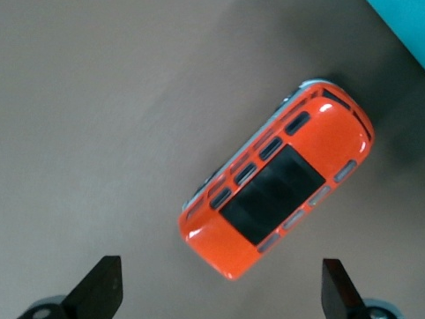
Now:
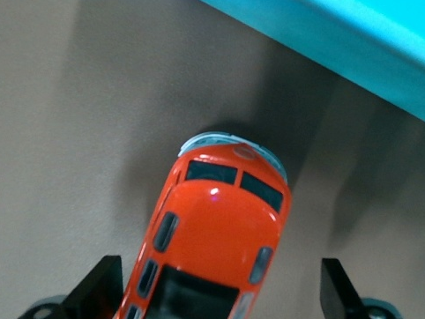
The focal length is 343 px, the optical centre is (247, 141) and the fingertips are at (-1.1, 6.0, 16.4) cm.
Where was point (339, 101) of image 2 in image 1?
[419, 95]
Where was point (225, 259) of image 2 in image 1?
[326, 156]
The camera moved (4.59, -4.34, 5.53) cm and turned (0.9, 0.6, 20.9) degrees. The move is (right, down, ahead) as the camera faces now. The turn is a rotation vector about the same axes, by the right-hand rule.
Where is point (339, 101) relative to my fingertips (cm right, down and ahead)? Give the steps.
Match in image 1: (419, 95)
Lens distortion: small
Corrected for the turn = (419, 95) rotated by (-0.9, -0.6, -20.9) degrees = (388, 43)
Disparity in y = 43 - 101 = -58 px
Pixels from centre = 43 - 141 = -98 px
Depth = (focal length * move down - pixels from centre * move ahead) / disparity = (343 * (-4.34) - (-98) * 5.53) / (-58) = (-1488.62 - (-541.94)) / (-58) = -946.68 / (-58) = 16.3 cm
Right of the camera = (x - centre x) * depth / focal length = (339 - 247) * 16.3 / 343 = 4.4 cm
Down from the camera = (y - centre y) * depth / focal length = (101 - 141) * 16.3 / 343 = -1.9 cm
Offset = (right, down, depth) - fingertips = (4.4, -1.9, 16.3) - (-1.1, 6.0, 16.4) = (5.5, -7.9, -0.1) cm
Would closing now pinch that exact spot? no
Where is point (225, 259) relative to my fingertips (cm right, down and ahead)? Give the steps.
Match in image 1: (326, 156)
Lens distortion: small
Corrected for the turn = (326, 156) rotated by (-0.9, -0.6, -20.9) degrees = (323, 133)
Disparity in y = 133 - 259 = -126 px
Pixels from centre = 133 - 141 = -8 px
Depth = (focal length * move down - pixels from centre * move ahead) / disparity = (343 * (-4.34) - (-8) * 5.53) / (-126) = (-1488.62 - (-44.24)) / (-126) = -1444.38 / (-126) = 11.5 cm
Right of the camera = (x - centre x) * depth / focal length = (225 - 247) * 11.5 / 343 = -0.7 cm
Down from the camera = (y - centre y) * depth / focal length = (259 - 141) * 11.5 / 343 = 4.0 cm
Offset = (right, down, depth) - fingertips = (-0.7, 4.0, 11.5) - (-1.1, 6.0, 16.4) = (0.4, -2.0, -4.9) cm
Would closing now pinch that exact spot? no
